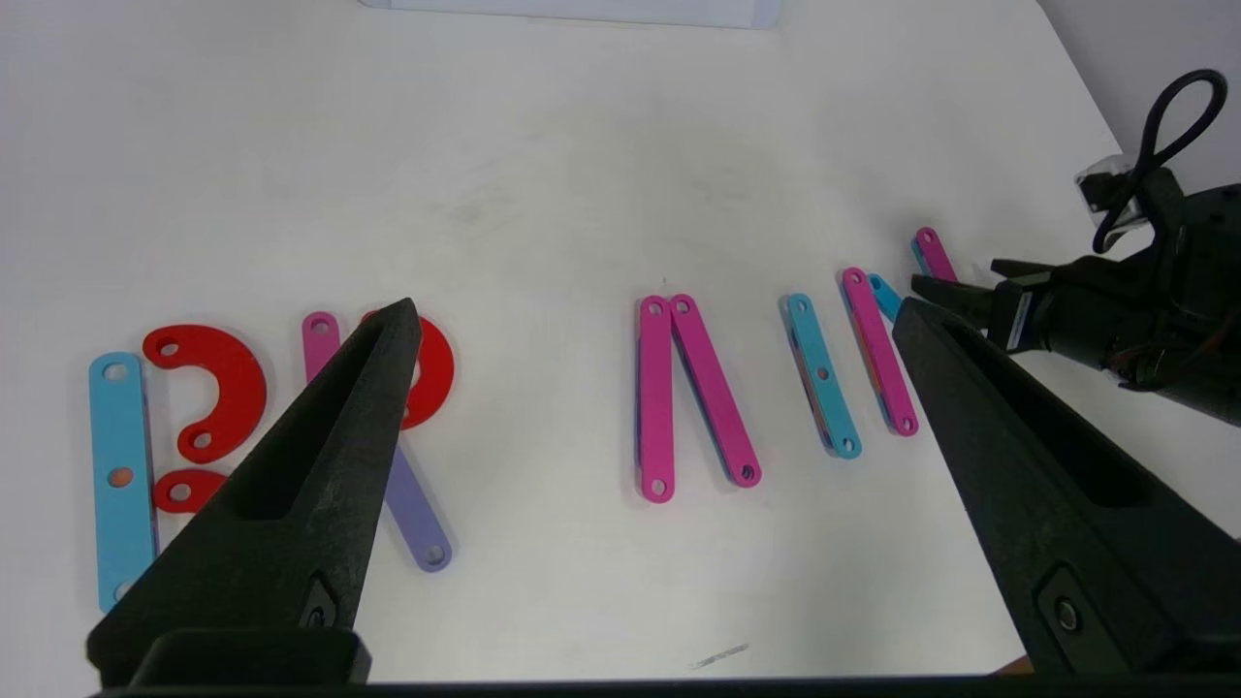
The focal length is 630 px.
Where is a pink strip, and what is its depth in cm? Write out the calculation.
Position in the image: (880, 357)
Opposite edges: (849, 269), (907, 435)
Apparent size = √((907 - 849)² + (435 - 269)²) = 176 px
True size ≈ 12.8 cm
Depth = focal length × true size / apparent size = 630 × 12.8 / 176 = 45.8 cm
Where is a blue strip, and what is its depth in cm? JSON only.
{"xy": [118, 400], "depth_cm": 28.8}
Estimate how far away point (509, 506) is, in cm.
34.0
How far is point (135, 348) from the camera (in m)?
0.31
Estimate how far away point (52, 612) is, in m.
0.27
